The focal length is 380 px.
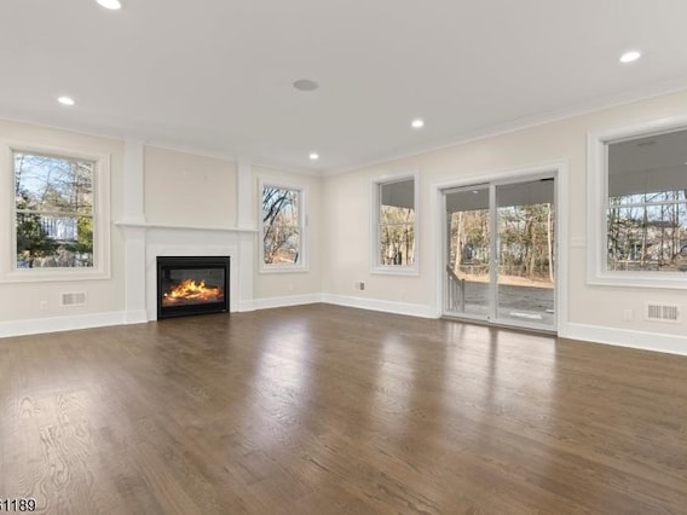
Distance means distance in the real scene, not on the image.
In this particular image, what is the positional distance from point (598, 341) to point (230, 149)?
621 centimetres

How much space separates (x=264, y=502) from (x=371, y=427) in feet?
2.78

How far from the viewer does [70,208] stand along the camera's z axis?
5517mm

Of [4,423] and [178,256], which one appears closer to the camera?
[4,423]

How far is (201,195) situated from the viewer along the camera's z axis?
262 inches

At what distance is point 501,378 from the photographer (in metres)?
3.15

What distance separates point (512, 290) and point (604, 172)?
1965mm

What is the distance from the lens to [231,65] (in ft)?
12.0

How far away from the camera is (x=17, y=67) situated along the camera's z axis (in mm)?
3755

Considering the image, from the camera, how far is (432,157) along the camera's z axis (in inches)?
247

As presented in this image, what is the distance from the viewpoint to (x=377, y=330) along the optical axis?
5.23m

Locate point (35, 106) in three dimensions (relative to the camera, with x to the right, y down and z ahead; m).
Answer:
(-3.76, -1.84, 4.76)

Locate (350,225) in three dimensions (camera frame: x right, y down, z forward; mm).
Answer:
(149, -662, 7755)

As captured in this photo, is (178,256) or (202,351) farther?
(178,256)

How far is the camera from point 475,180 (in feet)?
18.5

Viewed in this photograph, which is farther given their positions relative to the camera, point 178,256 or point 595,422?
point 178,256

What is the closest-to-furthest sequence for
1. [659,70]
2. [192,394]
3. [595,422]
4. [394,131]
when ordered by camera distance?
[595,422] < [192,394] < [659,70] < [394,131]

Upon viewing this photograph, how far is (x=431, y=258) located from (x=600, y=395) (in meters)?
3.68

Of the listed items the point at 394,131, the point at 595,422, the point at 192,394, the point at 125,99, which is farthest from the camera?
the point at 394,131

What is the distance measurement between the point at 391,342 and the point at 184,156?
15.3ft

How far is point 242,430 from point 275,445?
0.96 feet

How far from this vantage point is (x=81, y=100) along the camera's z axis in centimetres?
453

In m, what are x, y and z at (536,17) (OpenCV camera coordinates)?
(1.48, -1.83, 2.80)
